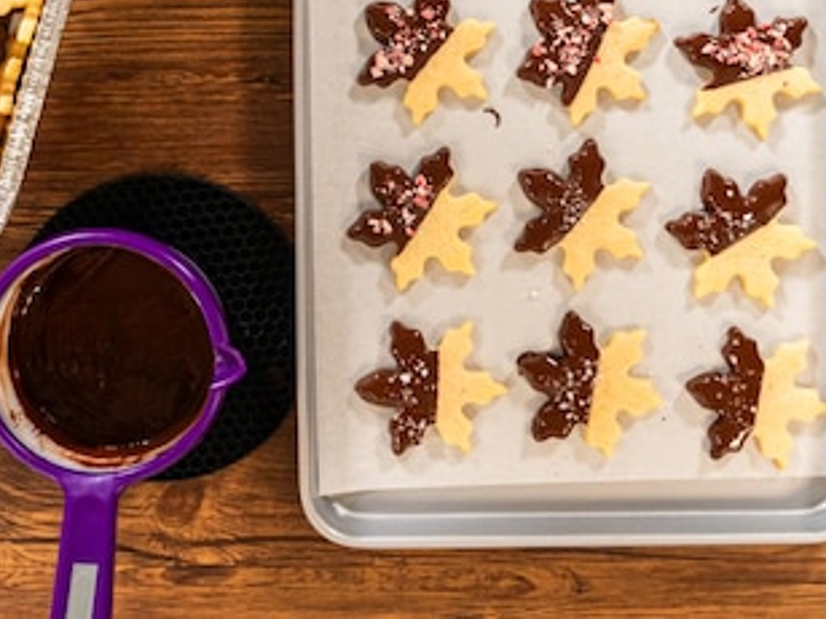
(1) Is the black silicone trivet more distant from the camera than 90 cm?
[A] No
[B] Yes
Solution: [B] Yes
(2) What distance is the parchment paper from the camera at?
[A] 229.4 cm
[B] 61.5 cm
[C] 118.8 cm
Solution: [C] 118.8 cm
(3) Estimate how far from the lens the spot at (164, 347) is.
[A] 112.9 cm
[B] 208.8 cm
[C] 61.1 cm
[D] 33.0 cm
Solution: [A] 112.9 cm
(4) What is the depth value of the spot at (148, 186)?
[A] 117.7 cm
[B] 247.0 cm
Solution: [A] 117.7 cm
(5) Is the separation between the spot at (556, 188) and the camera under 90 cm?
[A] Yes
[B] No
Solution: [B] No
